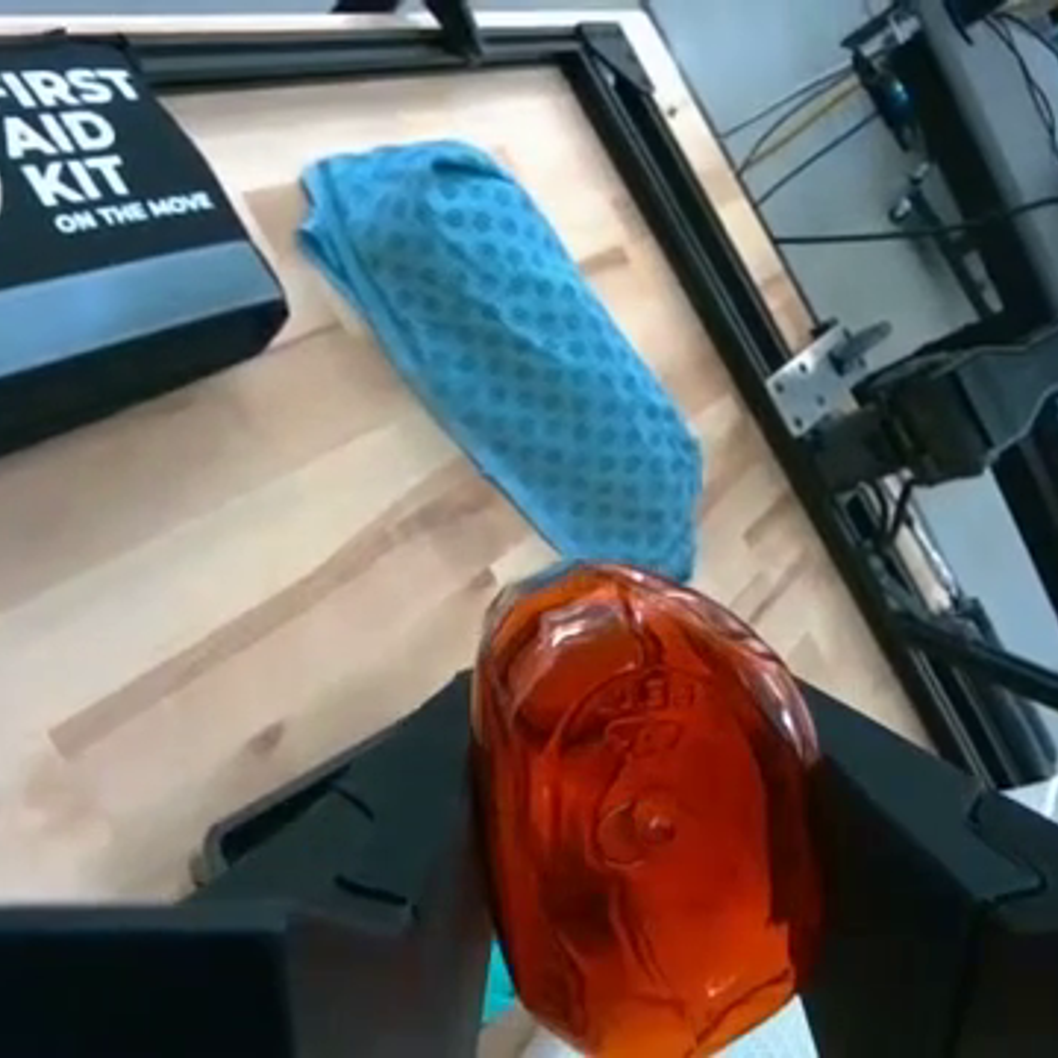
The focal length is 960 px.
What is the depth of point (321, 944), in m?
0.043
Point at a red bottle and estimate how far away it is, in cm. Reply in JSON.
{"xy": [645, 745], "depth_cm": 8.1}
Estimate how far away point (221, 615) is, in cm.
38.8
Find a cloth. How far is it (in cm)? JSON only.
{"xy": [436, 248], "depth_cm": 46.2}
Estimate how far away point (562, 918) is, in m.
0.081
